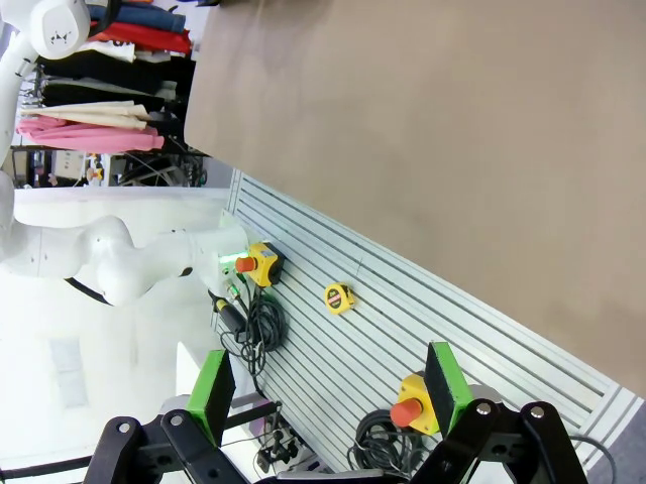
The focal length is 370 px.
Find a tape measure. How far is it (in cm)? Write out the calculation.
Position in the image: (339, 299)
Opposite edges: (331, 284), (344, 310)
Size in pixels = sqrt((344 - 331)**2 + (310 - 284)**2) = 29 px
Real size ~ 5.7 cm
Depth = focal length * real size / size in pixels = 370 * 5.7 / 29 = 72.7 cm
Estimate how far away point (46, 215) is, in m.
1.430
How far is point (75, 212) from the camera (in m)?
1.528
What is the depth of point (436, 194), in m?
0.405
